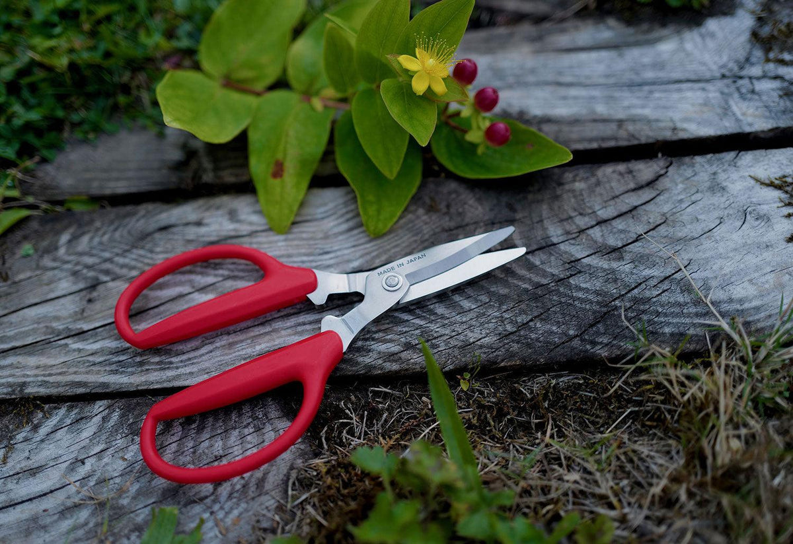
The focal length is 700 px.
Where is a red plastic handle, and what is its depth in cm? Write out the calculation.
Position in the image: (242, 388)
Edges: (147, 463), (341, 348)
Size in pixels = √((341 − 147)² + (463 − 348)²) = 226 px
True size ≈ 8.9 cm
Distance = focal length × true size ÷ size in pixels = 700 × 8.9 ÷ 226 = 27.6 cm
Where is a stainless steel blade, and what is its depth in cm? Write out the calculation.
Position in the image: (400, 266)
Edges: (309, 293), (514, 228)
Size in pixels = √((514 − 309)² + (293 − 228)²) = 215 px
True size ≈ 9.4 cm
Distance = focal length × true size ÷ size in pixels = 700 × 9.4 ÷ 215 = 30.6 cm
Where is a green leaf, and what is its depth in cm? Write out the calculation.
Position in the image: (451, 424)
Edges: (421, 340), (477, 492)
Size in pixels = √((477 − 421)² + (492 − 340)²) = 162 px
True size ≈ 6.0 cm
Distance = focal length × true size ÷ size in pixels = 700 × 6.0 ÷ 162 = 25.9 cm
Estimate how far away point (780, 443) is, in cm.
25.3
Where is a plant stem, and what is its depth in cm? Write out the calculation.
Position in the image: (263, 92)
Edges: (221, 84), (349, 106)
Size in pixels = √((349 − 221)² + (106 − 84)²) = 130 px
True size ≈ 6.5 cm
Distance = focal length × true size ÷ size in pixels = 700 × 6.5 ÷ 130 = 35.0 cm
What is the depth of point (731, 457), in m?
0.249
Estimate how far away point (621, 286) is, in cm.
30.5
